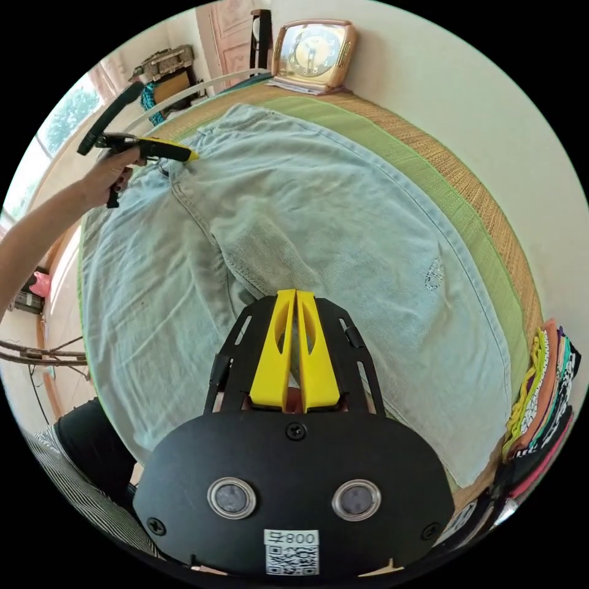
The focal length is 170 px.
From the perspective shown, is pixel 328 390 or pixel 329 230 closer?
pixel 328 390

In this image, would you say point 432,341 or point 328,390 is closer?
point 328,390

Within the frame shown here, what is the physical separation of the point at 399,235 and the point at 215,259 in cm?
21.3

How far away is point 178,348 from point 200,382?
0.137 feet

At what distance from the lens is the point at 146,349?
14.5 centimetres

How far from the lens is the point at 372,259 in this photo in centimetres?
16.9

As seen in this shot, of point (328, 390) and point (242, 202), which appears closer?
point (328, 390)

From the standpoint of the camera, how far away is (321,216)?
17.8 cm

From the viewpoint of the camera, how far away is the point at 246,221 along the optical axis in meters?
0.167

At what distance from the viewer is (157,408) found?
0.424 feet

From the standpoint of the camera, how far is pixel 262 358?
2.87 inches

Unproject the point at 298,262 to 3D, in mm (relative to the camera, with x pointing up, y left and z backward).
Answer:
(34, -5, -164)

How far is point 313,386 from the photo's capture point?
0.063m

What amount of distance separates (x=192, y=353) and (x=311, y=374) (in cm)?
13.6

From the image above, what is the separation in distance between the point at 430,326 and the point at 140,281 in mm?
345

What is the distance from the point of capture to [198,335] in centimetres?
15.0

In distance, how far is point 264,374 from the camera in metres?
0.066

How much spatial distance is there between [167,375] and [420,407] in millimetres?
274

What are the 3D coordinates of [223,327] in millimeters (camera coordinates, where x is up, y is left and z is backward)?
(-27, 66, -150)

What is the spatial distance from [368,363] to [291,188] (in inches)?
7.96

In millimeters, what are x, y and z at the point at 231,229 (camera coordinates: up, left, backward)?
(72, 65, -165)
